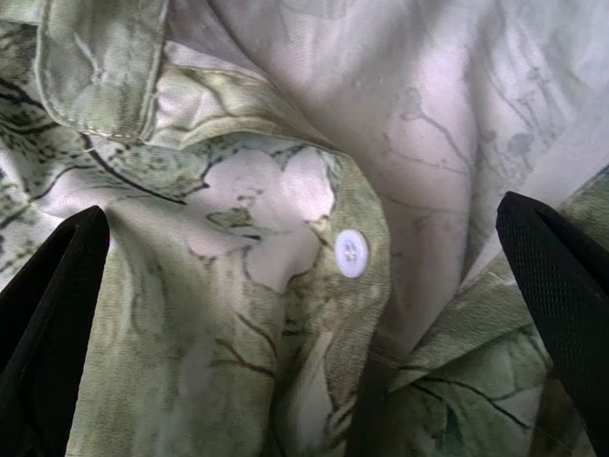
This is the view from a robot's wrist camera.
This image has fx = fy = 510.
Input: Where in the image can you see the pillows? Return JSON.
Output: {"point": null}
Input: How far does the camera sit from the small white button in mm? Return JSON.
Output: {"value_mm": 125}
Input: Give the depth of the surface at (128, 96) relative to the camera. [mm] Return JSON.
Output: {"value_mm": 122}
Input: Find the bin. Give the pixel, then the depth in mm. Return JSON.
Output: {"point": null, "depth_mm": null}
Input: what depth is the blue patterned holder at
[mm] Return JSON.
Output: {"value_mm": null}
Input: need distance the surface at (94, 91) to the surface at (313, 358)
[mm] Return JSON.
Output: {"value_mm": 84}
